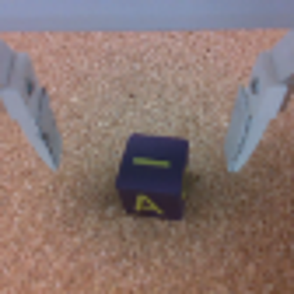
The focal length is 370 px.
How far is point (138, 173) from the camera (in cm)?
19.2
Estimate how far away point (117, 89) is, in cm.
27.4
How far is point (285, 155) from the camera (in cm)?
22.7
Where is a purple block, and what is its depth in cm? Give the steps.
Location: (152, 180)
Endpoints: (148, 214), (154, 137)
Apparent size = √((154 - 148)² + (214 - 137)²) = 77 px
Actual size ≈ 4.3 cm
Distance from the camera = focal length × actual size / apparent size = 370 × 4.3 / 77 = 20.7 cm
